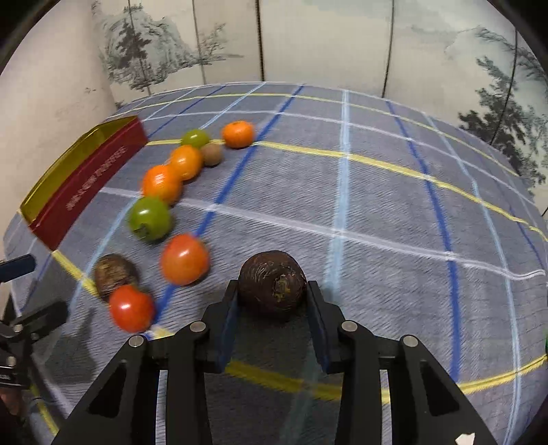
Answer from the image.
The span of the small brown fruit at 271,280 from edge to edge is 36 mm.
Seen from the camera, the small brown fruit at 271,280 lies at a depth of 103 mm.
